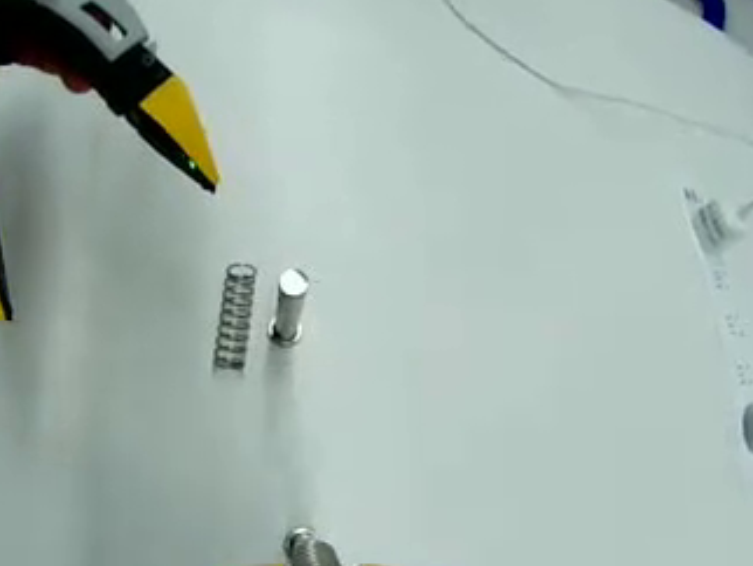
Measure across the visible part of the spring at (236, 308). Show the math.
True span ≈ 5.4 cm
Edge pixels: (228, 368), (242, 266)
Span in the image = √((242 − 228)² + (368 − 266)²) = 103 px
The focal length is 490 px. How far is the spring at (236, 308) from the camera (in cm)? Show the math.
Depth = focal length × true span / span in the image = 490 × 5.4 / 103 = 25.7 cm
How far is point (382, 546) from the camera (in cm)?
21.9
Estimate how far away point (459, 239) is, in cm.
28.2
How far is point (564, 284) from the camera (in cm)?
28.4
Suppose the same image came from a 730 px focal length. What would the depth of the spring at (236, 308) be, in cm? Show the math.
Depth = focal length × true span / span in the image = 730 × 5.4 / 103 = 38.3 cm
